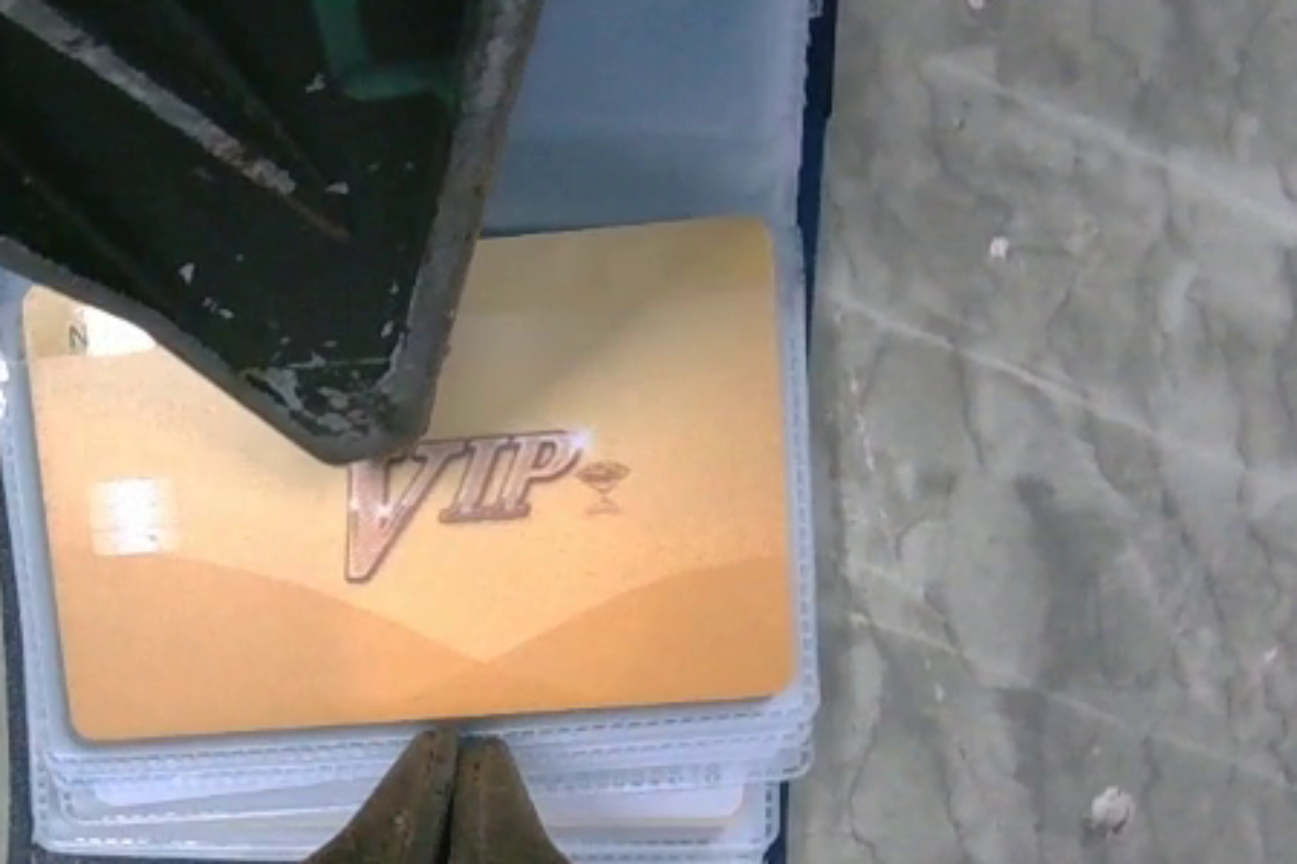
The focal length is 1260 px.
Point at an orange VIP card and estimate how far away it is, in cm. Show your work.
Pixel: (538, 567)
Endpoints: (47, 514), (787, 455)
Apparent span = √((787 − 47)² + (514 − 455)²) = 742 px
Real span ≈ 8.5 cm
Distance = focal length × real span ÷ apparent span = 1260 × 8.5 ÷ 742 = 14.4 cm
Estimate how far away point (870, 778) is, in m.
0.168
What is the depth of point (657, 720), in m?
0.149
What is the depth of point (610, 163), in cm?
14.5
